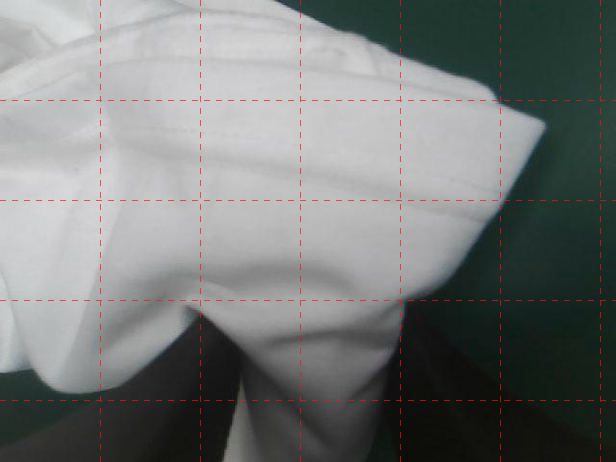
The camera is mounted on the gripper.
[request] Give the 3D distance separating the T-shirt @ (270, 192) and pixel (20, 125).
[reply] It's about 8.6 cm.
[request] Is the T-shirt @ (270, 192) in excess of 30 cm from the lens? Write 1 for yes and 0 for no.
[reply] 0
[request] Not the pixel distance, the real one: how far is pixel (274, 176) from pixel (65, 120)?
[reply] Approximately 7.3 cm.
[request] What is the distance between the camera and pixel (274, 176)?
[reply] 10.6 cm or so.
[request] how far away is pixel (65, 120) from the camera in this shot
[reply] Around 13.8 cm.
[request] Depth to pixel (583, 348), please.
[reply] Maybe 10.1 cm.
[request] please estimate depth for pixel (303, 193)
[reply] 10.4 cm, roughly.
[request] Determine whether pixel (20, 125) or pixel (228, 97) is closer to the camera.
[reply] Pixel (228, 97) is closer to the camera.
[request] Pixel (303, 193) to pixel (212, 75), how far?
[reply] roughly 3.7 cm
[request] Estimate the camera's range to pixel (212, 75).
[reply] It's about 11.3 cm away.
